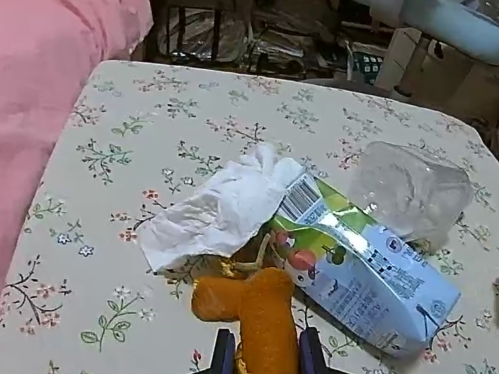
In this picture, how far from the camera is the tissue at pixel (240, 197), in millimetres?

Measured from the camera, the tissue at pixel (240, 197) is 241 millimetres away.

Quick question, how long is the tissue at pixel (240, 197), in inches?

The longest visible dimension of the tissue at pixel (240, 197) is 4.5 inches.

